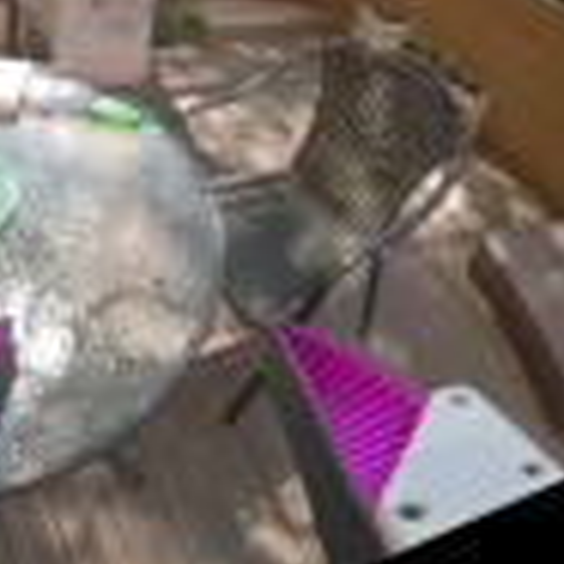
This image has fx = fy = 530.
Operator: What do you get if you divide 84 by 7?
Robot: Dividing 84 by 7 gives 12.
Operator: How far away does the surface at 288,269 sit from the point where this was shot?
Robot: Around 1.16 m
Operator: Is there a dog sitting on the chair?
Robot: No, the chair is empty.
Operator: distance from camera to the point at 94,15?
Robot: Around 1.78 m
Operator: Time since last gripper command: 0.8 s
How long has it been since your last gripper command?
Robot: It has been 0.8 seconds since my last gripper command.
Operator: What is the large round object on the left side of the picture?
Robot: A glass-topped patio table.
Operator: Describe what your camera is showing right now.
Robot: I see a round glass-topped patio table and a dark woven chair with curved arms on a sunlit wooden deck, with part of my gripper at the lower right.
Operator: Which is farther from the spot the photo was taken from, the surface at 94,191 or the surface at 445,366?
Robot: The surface at 445,366
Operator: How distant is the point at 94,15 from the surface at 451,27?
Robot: Around 1.87 m
